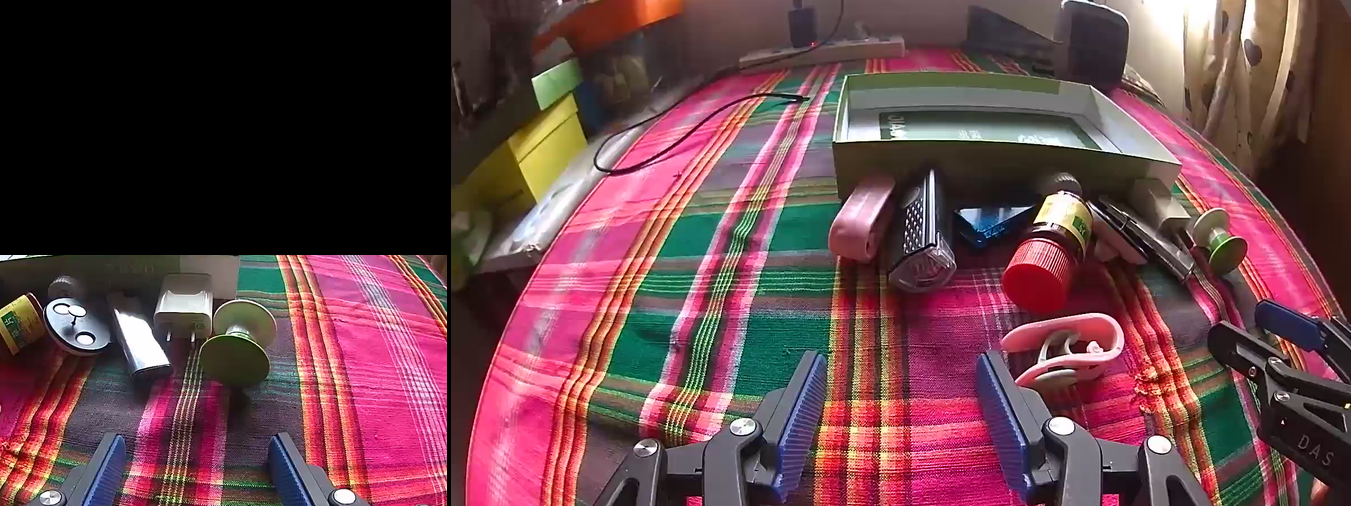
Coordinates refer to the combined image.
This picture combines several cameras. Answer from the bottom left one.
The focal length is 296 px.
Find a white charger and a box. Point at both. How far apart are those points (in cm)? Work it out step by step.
White charger: pixel (184, 309), depth ≈ 16.2 cm
Box: pixel (110, 268), depth ≈ 18.8 cm
Gap across the image ≈ 6.3 cm
Depth gap = 18.8 - 16.2 = 2.6 cm
Straight-line distance = sqrt(gap across the image^2 + depth gap^2) = sqrt(6.3^2 + 2.6^2) = 6.8 cm
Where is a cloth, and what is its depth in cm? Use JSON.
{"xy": [388, 330], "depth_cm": 17.9}
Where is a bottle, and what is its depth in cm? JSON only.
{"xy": [11, 330], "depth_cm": 14.5}
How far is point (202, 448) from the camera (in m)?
0.126
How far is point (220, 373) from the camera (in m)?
0.141
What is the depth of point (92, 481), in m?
0.083
